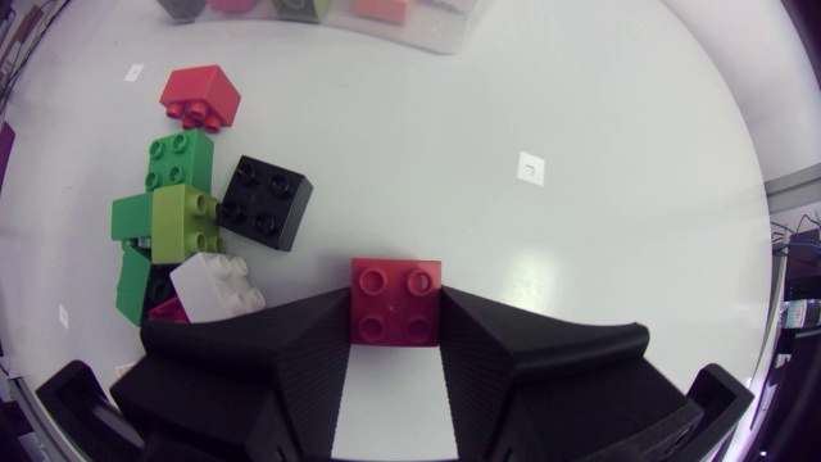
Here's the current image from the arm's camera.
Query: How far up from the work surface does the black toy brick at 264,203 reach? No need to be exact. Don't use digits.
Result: Twenty-two millimetres
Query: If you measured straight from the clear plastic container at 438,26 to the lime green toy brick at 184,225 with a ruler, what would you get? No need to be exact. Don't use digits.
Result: One hundred forty-six millimetres
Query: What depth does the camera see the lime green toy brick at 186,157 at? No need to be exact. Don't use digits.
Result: One hundred six millimetres
